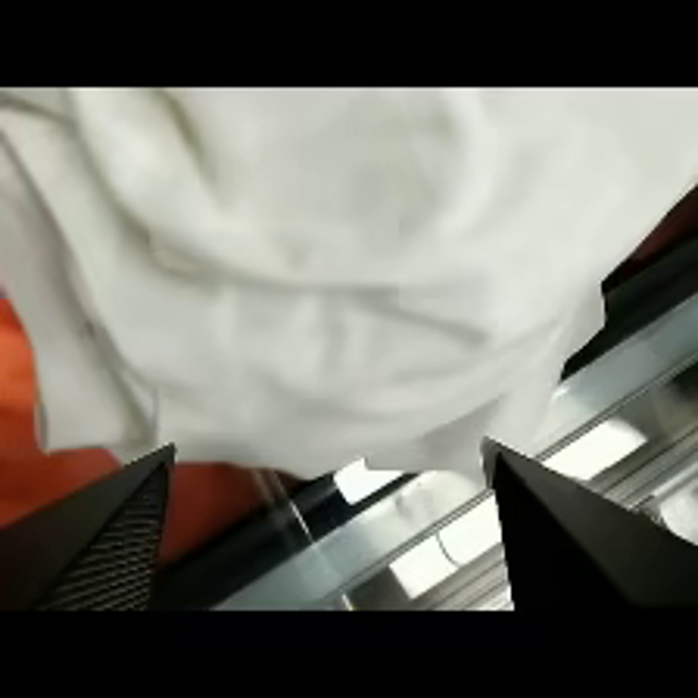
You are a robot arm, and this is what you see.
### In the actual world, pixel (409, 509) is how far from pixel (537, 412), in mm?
approx 87 mm

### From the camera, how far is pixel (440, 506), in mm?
I'd estimate 414 mm.

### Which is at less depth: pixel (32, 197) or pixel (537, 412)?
It's pixel (32, 197).

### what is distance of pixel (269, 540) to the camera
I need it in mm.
Depth: 390 mm.

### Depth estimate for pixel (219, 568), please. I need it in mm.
Approximately 387 mm.

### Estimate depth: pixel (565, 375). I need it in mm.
That's 406 mm.

